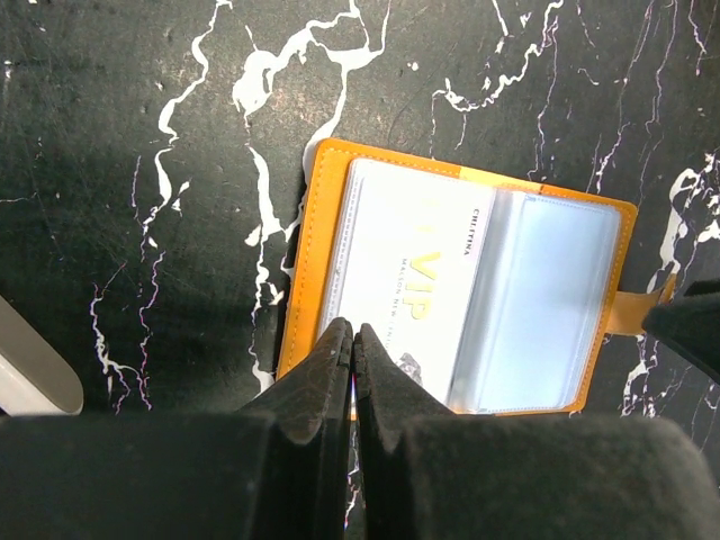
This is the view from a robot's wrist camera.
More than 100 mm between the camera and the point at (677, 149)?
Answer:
Yes
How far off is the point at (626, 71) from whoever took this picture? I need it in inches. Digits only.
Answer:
8.4
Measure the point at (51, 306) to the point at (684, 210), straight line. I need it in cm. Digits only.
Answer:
28.3
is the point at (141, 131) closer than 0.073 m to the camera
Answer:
No
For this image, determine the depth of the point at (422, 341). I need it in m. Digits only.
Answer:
0.190
